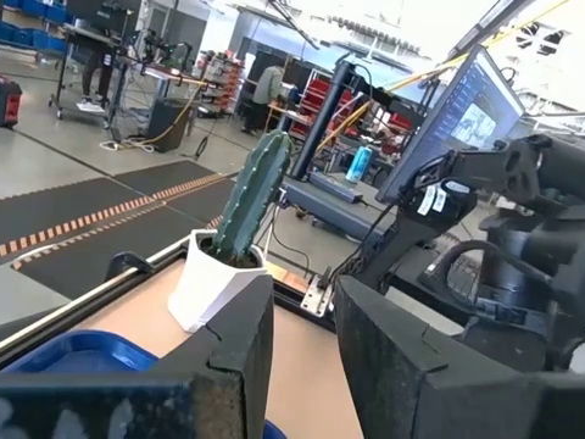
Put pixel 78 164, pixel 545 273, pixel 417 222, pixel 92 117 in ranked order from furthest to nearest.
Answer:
pixel 92 117 → pixel 78 164 → pixel 417 222 → pixel 545 273

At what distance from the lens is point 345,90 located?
1293 millimetres

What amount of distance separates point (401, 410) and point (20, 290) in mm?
2134

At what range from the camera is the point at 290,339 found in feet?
2.460

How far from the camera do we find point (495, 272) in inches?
13.15

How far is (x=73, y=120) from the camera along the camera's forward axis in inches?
167.88

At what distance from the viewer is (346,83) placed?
4.159 feet

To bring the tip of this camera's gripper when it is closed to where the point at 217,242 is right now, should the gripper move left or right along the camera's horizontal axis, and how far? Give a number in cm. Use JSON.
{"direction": "left", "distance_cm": 13.0}

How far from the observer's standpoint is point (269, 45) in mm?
5608

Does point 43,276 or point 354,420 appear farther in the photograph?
point 43,276

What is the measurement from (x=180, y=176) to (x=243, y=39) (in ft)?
9.125

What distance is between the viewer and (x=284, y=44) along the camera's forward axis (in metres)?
5.602

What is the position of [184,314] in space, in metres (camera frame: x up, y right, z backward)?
(-0.162, -0.185, -0.663)

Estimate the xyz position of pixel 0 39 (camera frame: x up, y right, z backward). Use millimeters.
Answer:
(2134, -3460, -4448)

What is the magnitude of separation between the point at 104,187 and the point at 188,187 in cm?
83.9

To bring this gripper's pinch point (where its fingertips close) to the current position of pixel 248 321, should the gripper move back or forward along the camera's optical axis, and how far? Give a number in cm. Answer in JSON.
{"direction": "back", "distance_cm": 3.4}

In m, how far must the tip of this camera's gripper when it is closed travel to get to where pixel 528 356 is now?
0.260

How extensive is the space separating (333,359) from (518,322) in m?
0.476

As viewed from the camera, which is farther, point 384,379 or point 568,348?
point 568,348

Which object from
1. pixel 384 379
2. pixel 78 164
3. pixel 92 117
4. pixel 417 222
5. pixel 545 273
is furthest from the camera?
pixel 92 117

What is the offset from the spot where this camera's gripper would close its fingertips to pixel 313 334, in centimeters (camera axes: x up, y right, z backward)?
(-21.0, 3.8, -68.2)

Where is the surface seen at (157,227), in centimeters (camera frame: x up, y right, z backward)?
(-5.7, -97.6, -279.9)

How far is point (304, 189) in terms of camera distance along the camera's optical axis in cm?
130.9

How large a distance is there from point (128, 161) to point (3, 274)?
2131 mm

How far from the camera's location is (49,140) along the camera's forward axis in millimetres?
3477

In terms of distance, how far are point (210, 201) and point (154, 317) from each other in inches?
118.64
